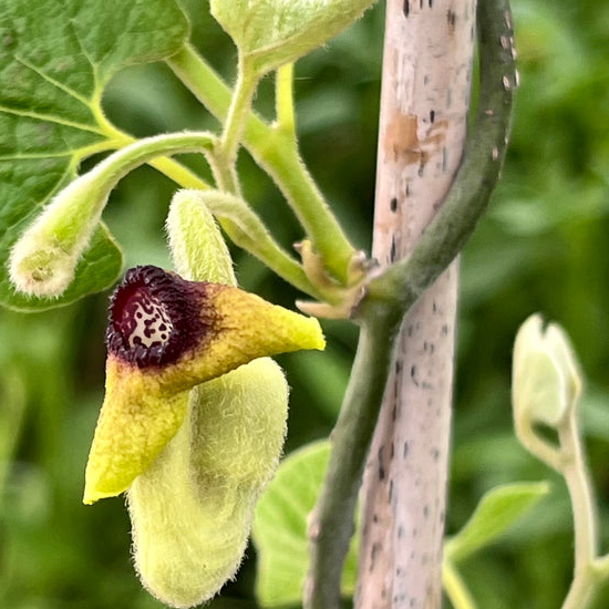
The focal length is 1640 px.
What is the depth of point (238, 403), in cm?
16.0
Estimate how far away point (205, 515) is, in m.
0.16
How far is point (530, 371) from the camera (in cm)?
20.1
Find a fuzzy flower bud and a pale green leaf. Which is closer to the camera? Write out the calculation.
Fuzzy flower bud: at (59, 237), depth ≈ 15.6 cm
Pale green leaf: at (30, 113), depth ≈ 17.7 cm
Comparison: 15.6 < 17.7
Answer: fuzzy flower bud
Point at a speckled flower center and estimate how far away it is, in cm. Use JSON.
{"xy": [155, 317], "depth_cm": 15.3}
